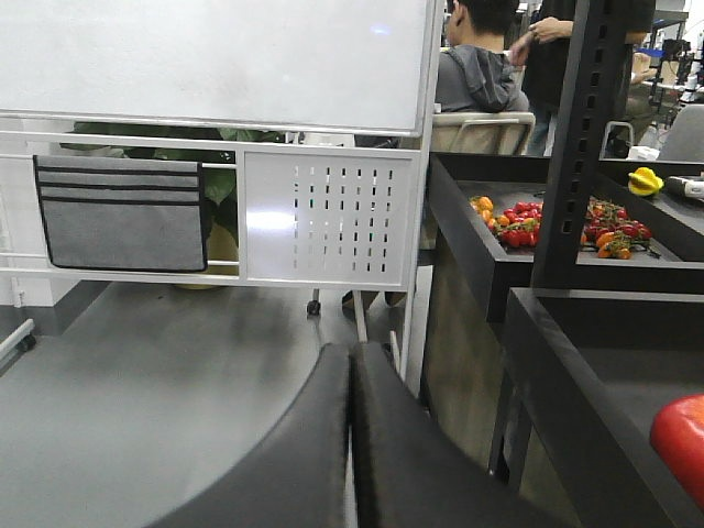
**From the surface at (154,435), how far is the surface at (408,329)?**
about 0.74 metres

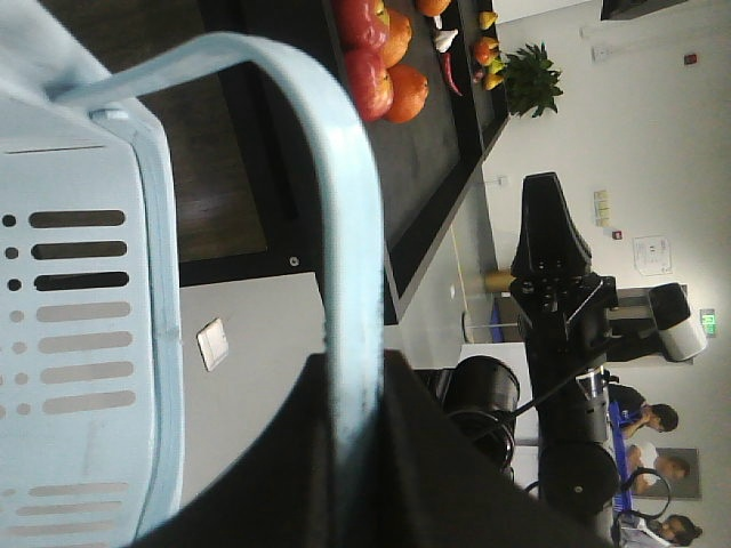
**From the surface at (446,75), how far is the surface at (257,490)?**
about 1.74 metres

